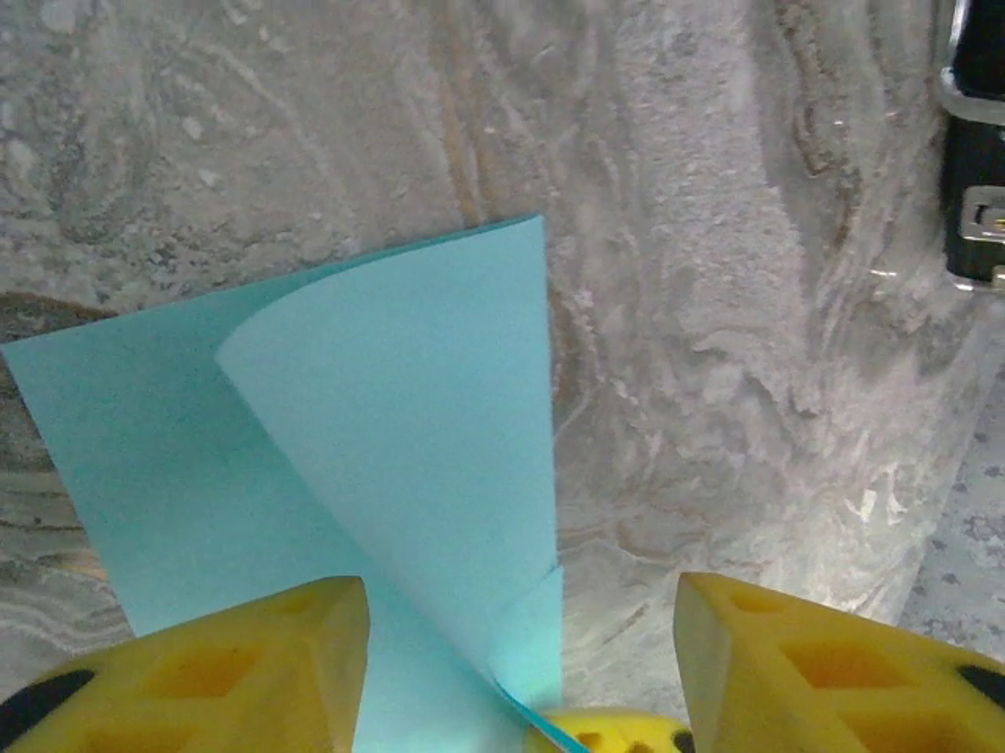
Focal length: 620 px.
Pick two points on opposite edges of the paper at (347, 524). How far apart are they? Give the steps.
Real size ≈ 10.0 cm
Edges: (113, 581), (551, 476)
Apparent size = √((551 - 113)² + (581 - 476)²) = 450 px
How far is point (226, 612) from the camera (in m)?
0.079
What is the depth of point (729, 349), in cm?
20.8
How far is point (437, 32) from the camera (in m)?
0.107
